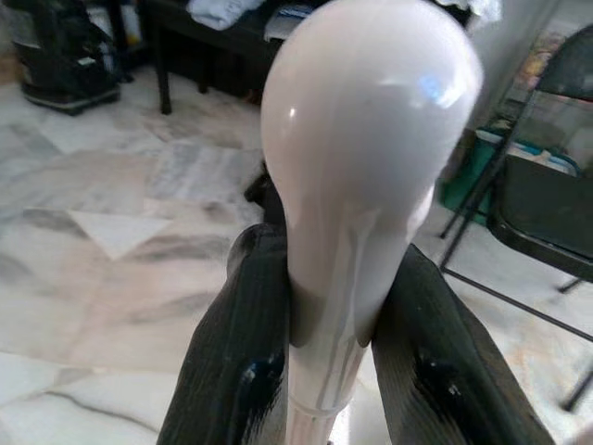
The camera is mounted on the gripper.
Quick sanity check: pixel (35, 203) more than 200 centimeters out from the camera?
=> Nope.
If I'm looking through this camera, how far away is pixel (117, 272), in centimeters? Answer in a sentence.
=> Pixel (117, 272) appears at a camera distance of 94.7 centimeters.
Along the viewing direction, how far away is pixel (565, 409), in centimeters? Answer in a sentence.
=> Looking through the camera, pixel (565, 409) is about 89.6 centimeters away.
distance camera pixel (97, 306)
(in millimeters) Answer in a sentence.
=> The range from the camera to pixel (97, 306) is 882 millimeters.
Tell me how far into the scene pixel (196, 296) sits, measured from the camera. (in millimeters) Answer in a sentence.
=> Along the camera's viewing axis, pixel (196, 296) is 937 millimeters out.
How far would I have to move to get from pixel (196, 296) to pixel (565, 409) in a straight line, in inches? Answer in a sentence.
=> A straight line from pixel (196, 296) to pixel (565, 409) would be 36.5 inches long.
